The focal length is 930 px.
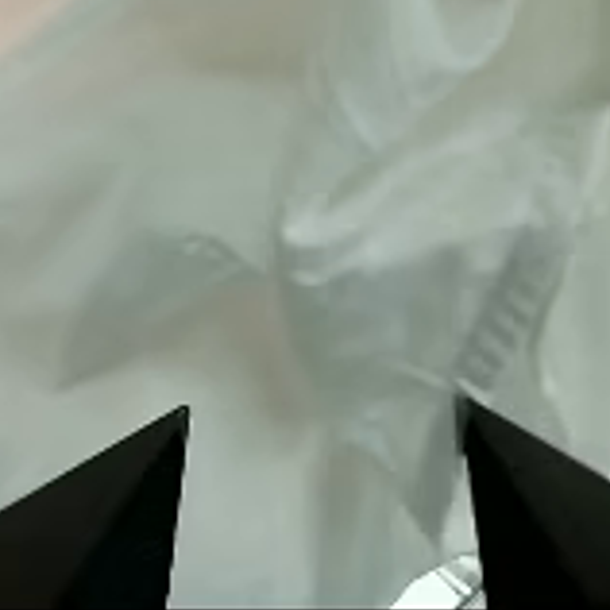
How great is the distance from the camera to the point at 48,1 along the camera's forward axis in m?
0.26

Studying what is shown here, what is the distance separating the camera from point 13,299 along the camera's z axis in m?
0.25

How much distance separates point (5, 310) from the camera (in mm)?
248

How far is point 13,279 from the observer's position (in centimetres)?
24.8
